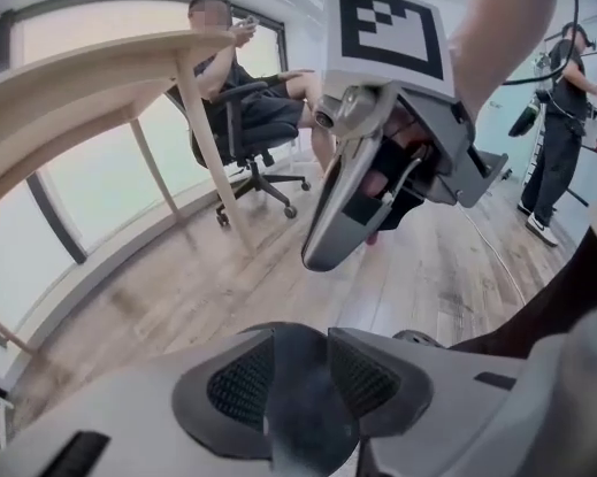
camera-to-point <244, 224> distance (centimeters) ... 63.8
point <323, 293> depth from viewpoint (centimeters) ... 54.7
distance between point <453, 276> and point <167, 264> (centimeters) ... 124.3
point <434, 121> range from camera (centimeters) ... 7.2
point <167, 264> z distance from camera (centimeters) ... 70.8
